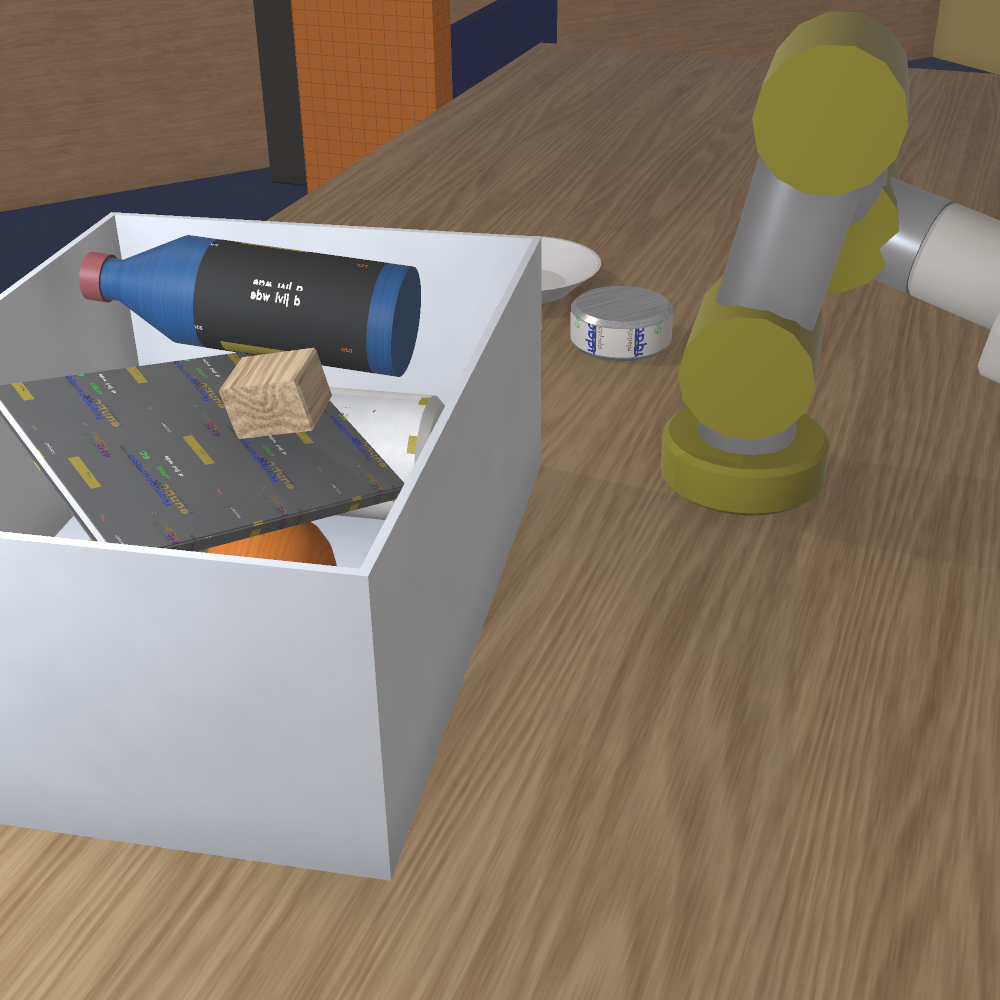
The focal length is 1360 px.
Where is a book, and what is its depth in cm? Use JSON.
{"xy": [185, 457], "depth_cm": 74.2}
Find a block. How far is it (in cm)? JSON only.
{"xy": [276, 393], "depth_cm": 75.0}
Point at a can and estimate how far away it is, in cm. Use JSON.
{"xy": [621, 323], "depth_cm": 109.8}
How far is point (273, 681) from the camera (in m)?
0.583
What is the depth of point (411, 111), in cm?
241.6
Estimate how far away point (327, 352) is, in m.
0.810
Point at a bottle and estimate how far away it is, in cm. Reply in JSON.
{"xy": [267, 300], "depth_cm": 80.2}
